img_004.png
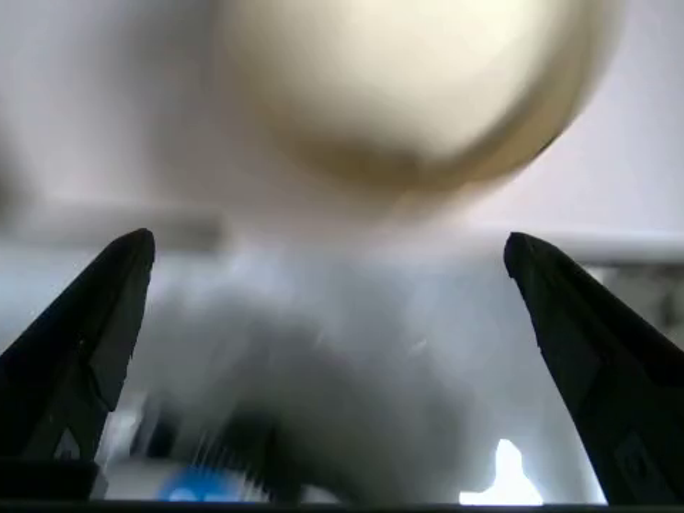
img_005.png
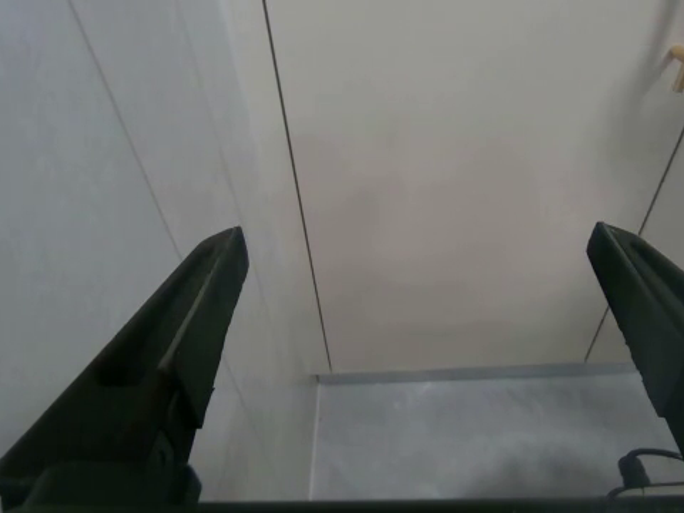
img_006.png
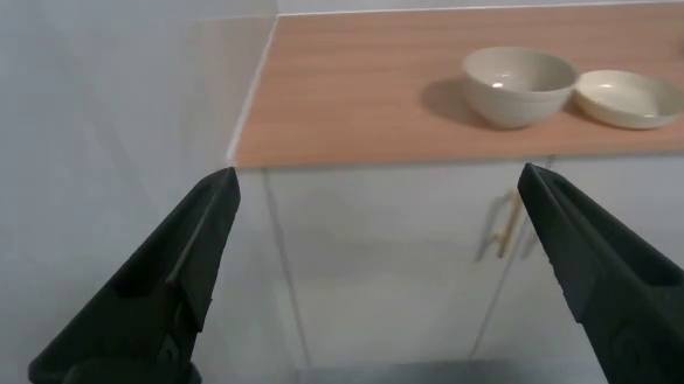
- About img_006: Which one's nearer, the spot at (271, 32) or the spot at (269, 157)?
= spot at (269, 157)
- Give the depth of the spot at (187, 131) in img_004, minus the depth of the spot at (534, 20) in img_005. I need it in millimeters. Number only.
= -130
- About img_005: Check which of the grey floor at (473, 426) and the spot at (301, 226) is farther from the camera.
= grey floor at (473, 426)
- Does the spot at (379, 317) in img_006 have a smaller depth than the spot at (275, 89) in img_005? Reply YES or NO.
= NO.
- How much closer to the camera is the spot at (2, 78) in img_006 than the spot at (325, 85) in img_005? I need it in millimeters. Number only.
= 228
